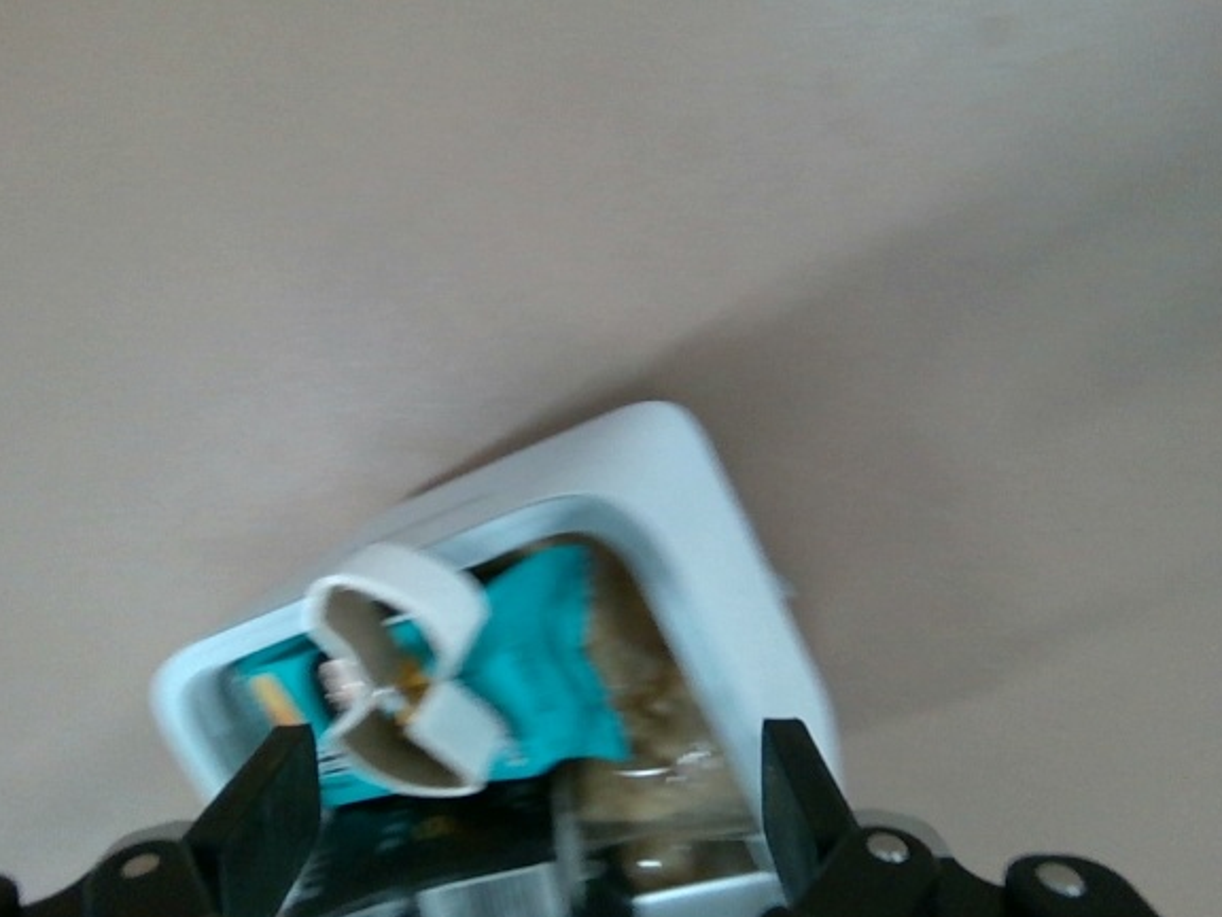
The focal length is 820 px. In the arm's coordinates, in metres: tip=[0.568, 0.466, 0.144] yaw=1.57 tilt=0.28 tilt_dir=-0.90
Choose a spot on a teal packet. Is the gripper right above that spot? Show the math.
Teal packet: at (537, 673)
Spot straight below the gripper: (591, 627)
Offset right in the picture: about -0.012 m
Offset up in the picture: about -0.010 m
Picture right, in the arm's axes = (cos(yaw), sin(yaw)) = (cos(1.57), sin(1.57)) = (0.001, 1.000)
Picture up, in the arm's axes = (-sin(yaw), cos(yaw)) = (-1.000, 0.001)
Move = offset right * picture right + offset up * picture up = -0.012 * (0.001, 1.000) + (-0.010) * (-1.000, 0.001) = (0.010, -0.012) m
Target = tip + move = (0.568, 0.466) + (0.010, -0.012) = (0.578, 0.454) m
Distance to move = sqrt(0.010^2 + (-0.012)^2) = 0.016 m
Lined up (within 0.02 m)? 0.016 < 0.02, so yes
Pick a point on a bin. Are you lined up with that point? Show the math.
Bin: at (730, 544)
Spot straight below the gripper: (591, 627)
Offset right in the picture: about 0.032 m
Offset up in the picture: about 0.003 m
Picture right, in the arm's axes = (cos(yaw), sin(yaw)) = (cos(1.57), sin(1.57)) = (0.001, 1.000)
Picture up, in the arm's axes = (-sin(yaw), cos(yaw)) = (-1.000, 0.001)
Move = offset right * picture right + offset up * picture up = 0.032 * (0.001, 1.000) + 0.003 * (-1.000, 0.001) = (-0.003, 0.032) m
Target = tip + move = (0.568, 0.466) + (-0.003, 0.032) = (0.565, 0.498) m
Distance to move = sqrt((-0.003)^2 + 0.032^2) = 0.032 m
Lined up (within 0.02 m)? 0.032 >= 0.02, so no
